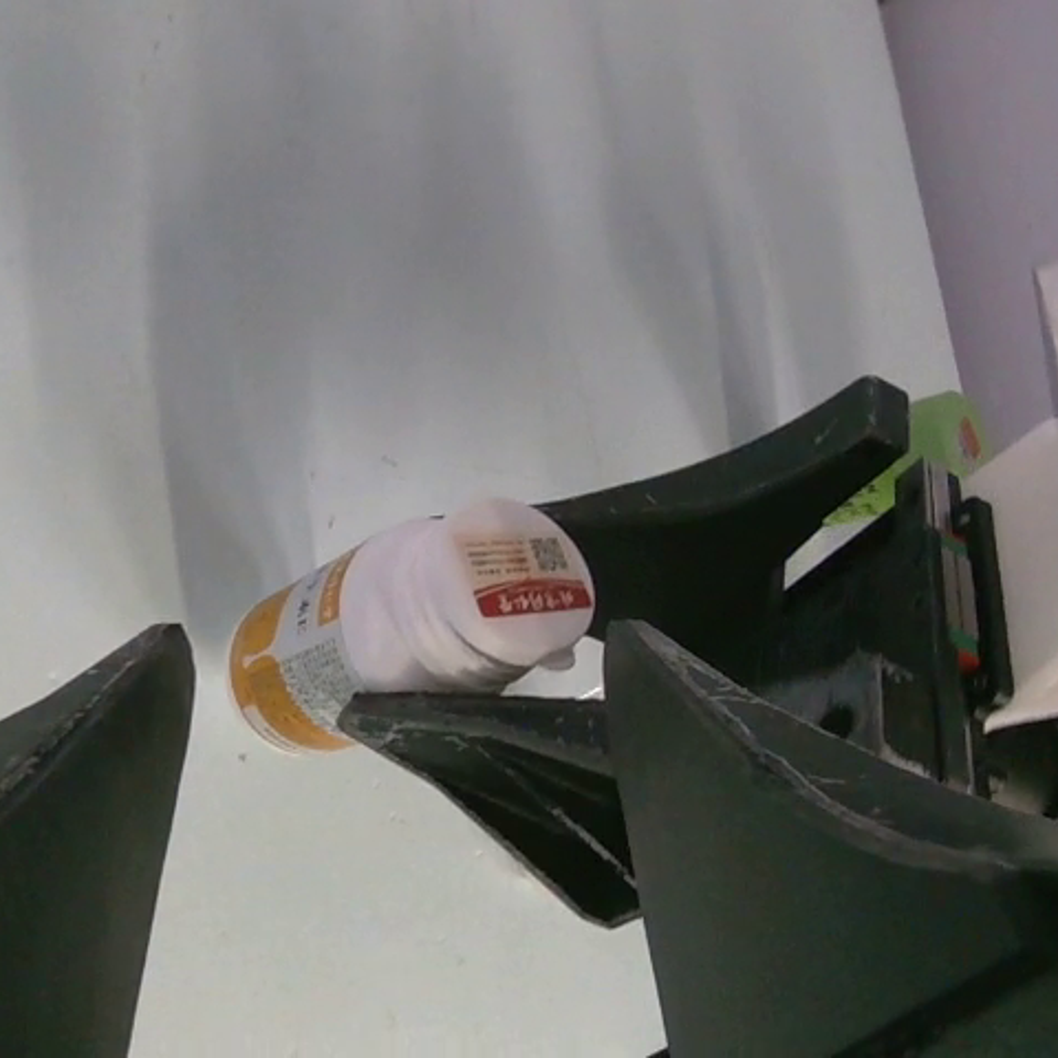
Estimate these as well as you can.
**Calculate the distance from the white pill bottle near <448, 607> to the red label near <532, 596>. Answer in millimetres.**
18 millimetres.

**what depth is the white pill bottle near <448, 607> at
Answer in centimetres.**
20.1 centimetres.

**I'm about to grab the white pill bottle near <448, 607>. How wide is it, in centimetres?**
3.9 centimetres.

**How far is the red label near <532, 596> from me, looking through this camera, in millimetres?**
204 millimetres.

